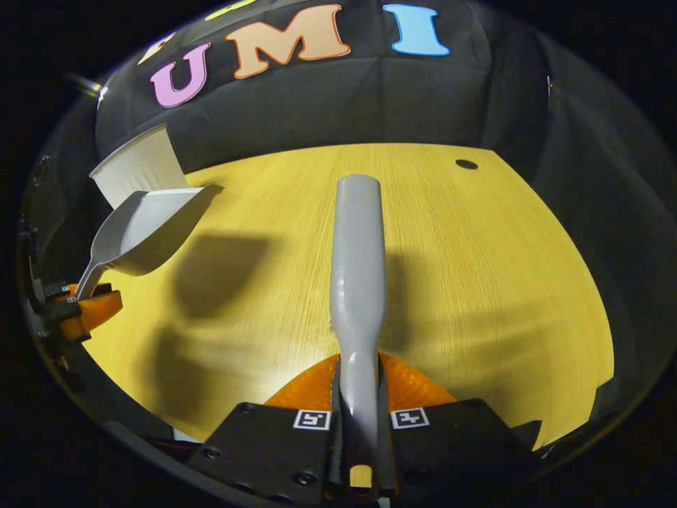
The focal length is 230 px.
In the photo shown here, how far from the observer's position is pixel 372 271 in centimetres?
12.4

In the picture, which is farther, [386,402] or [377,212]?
[377,212]

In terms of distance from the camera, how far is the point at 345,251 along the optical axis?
0.428 ft

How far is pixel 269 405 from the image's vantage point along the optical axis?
78mm

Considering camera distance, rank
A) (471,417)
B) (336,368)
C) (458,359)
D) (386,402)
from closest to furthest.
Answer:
1. (471,417)
2. (386,402)
3. (336,368)
4. (458,359)

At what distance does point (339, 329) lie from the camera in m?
0.114

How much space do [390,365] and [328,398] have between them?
4.5cm

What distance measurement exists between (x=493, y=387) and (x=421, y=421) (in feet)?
0.666

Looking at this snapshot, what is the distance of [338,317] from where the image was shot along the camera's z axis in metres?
0.115

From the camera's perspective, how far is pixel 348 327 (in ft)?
0.366

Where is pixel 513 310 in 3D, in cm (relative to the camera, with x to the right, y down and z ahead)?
(22.8, 8.4, 22.2)

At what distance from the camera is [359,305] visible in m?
0.116

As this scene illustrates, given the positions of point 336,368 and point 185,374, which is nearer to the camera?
point 336,368

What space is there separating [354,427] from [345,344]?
52mm

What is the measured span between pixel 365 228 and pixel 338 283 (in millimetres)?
43

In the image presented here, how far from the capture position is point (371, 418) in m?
0.082

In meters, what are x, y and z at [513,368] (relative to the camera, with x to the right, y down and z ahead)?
(0.201, 0.153, 0.172)
